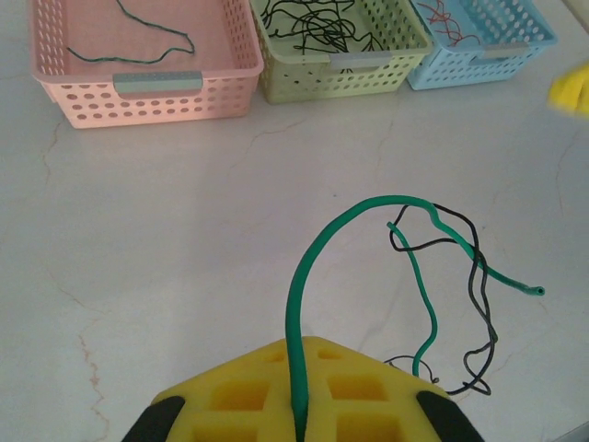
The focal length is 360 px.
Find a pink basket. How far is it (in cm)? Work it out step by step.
Position in the image: (93, 92)
Edge pixels: (31, 63), (261, 63)
Span in the image = 261 - 31 = 230 px
Real span: about 20.5 cm
Distance = focal length * real span / span in the image = 360 * 20.5 / 230 = 32.1 cm
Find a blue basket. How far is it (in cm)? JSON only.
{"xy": [506, 32], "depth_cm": 56.4}
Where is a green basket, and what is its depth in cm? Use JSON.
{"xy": [293, 77], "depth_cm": 41.4}
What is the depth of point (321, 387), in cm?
6.7
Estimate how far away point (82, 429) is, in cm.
28.6
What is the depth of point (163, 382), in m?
0.309
